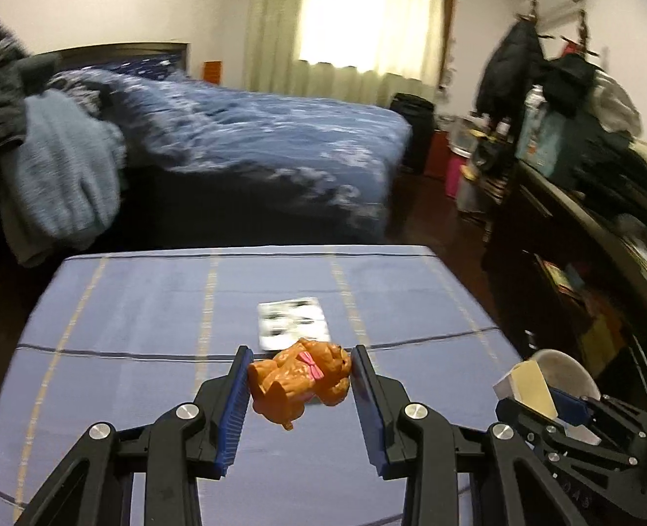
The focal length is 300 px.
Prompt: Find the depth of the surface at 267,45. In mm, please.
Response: 2665 mm

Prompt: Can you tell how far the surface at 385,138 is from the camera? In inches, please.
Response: 33.7 in

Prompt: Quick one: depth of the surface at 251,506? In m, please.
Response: 0.151 m

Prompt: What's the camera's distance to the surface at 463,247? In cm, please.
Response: 169.2 cm

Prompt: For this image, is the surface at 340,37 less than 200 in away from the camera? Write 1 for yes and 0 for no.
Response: 1

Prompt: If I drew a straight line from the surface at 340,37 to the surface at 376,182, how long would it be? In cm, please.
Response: 285.1 cm

